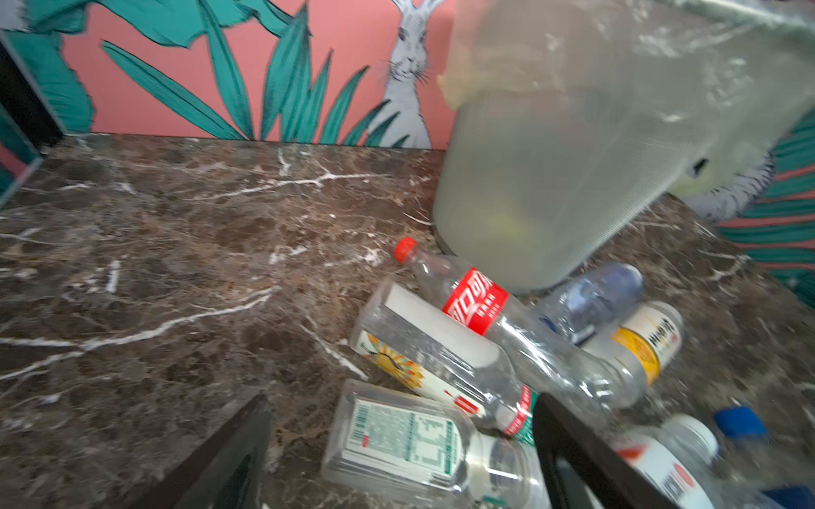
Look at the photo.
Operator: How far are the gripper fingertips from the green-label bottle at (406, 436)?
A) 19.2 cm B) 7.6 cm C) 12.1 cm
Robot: C) 12.1 cm
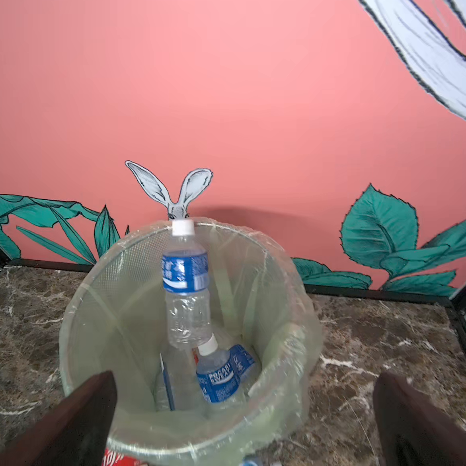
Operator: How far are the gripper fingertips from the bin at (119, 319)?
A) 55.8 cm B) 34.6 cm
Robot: B) 34.6 cm
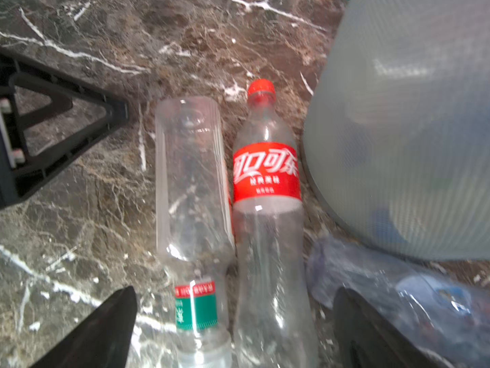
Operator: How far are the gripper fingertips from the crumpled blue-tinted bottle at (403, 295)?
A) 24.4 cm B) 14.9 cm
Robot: B) 14.9 cm
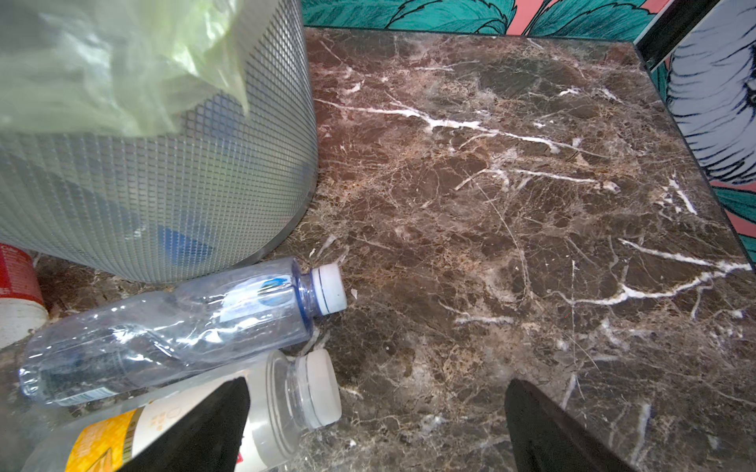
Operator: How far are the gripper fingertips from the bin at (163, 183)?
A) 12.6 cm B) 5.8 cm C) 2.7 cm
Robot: A) 12.6 cm
